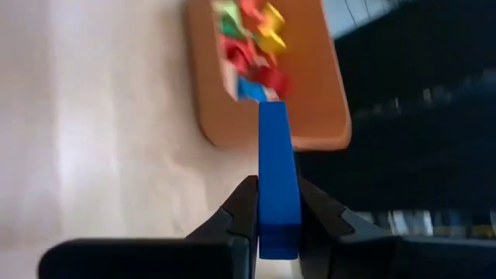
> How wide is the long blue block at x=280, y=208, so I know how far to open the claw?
1.4 cm
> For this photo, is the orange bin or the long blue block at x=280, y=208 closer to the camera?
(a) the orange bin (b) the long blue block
b
